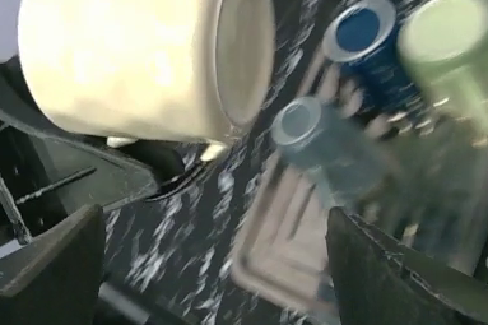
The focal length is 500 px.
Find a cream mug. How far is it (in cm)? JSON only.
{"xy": [147, 40], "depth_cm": 18.0}
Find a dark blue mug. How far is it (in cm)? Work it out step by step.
Location: (359, 42)
Opposite edges: (351, 6), (384, 112)
Apparent span = sqrt((384 - 351)^2 + (112 - 6)^2) = 111 px
Actual span: about 11.8 cm
Distance = focal length * actual span / apparent span = 500 * 11.8 / 111 = 53.2 cm
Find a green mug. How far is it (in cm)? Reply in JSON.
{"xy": [455, 42], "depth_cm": 42.1}
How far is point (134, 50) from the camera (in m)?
0.182
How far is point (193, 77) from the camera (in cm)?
17.7
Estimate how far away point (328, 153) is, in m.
0.461
